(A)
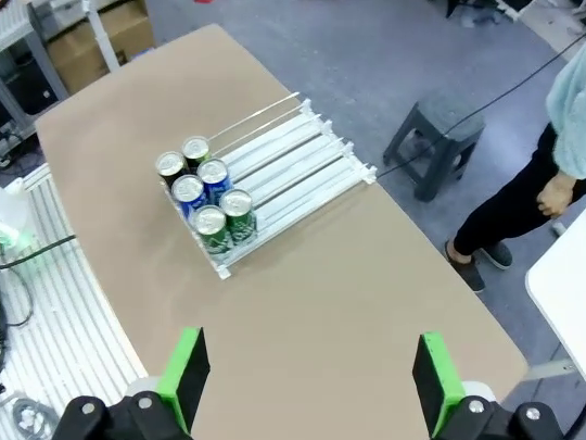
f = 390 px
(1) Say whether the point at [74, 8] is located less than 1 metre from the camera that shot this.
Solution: no
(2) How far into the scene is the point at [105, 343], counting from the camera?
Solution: Maybe 0.78 metres.
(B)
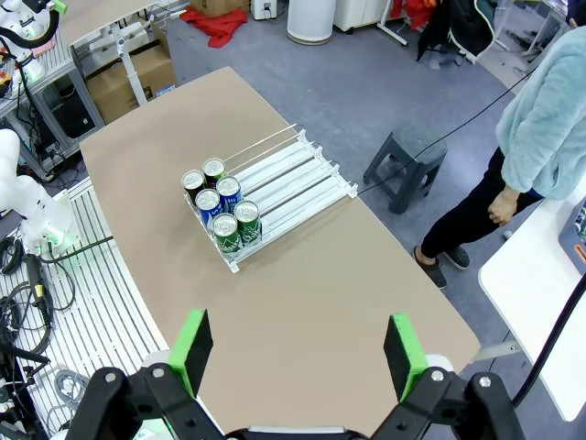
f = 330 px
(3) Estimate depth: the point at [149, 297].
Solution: 0.72 metres, roughly.
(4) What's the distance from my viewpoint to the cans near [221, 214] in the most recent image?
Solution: Maybe 0.66 metres.
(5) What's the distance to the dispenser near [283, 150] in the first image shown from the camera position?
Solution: That's 0.84 metres.
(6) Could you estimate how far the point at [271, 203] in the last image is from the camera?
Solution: The point at [271, 203] in the last image sits about 0.83 metres away.
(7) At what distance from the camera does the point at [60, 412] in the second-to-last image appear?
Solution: Maybe 0.71 metres.
